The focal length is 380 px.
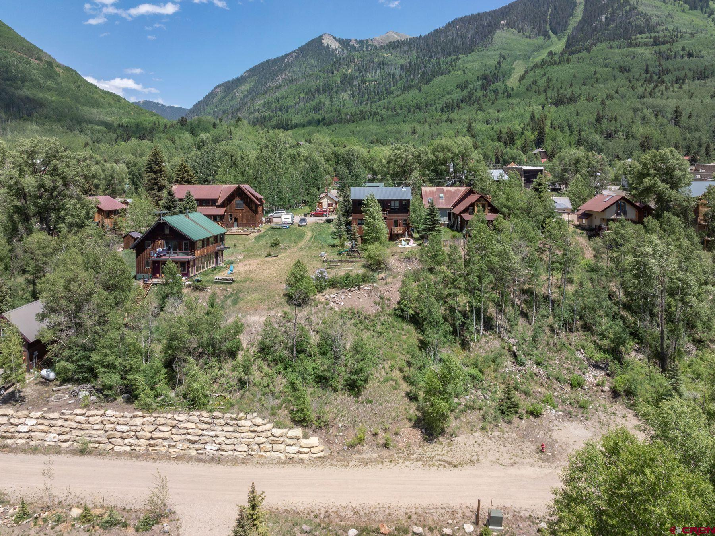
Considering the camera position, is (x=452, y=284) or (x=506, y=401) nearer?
(x=506, y=401)

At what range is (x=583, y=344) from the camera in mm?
32457

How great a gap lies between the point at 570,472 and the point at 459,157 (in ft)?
207

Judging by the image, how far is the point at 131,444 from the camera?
66.0 feet

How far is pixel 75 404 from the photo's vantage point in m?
22.1

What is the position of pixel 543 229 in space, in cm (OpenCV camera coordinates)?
(2102, -439, 4342)

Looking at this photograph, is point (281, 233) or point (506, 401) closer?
point (506, 401)

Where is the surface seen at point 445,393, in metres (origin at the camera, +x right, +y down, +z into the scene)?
(5.19, 7.43, 22.67)

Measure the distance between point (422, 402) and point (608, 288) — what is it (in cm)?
2459

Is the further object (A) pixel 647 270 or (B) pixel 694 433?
(A) pixel 647 270

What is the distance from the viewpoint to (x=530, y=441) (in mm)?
22901

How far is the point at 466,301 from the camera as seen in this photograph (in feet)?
109

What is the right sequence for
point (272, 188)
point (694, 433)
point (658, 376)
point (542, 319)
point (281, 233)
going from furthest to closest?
point (272, 188) → point (281, 233) → point (542, 319) → point (658, 376) → point (694, 433)

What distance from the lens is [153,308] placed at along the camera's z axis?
93.2ft

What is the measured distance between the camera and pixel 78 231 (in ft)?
126

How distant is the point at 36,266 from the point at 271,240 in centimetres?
2284

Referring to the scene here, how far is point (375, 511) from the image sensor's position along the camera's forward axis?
1664 centimetres

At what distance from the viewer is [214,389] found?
23741mm

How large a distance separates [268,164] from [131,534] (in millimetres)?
67115

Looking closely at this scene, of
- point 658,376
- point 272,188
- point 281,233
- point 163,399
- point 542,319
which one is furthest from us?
point 272,188

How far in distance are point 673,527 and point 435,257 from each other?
24.0m

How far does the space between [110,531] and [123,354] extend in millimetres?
10761

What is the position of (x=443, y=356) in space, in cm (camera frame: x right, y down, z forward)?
(557, 570, 2486)
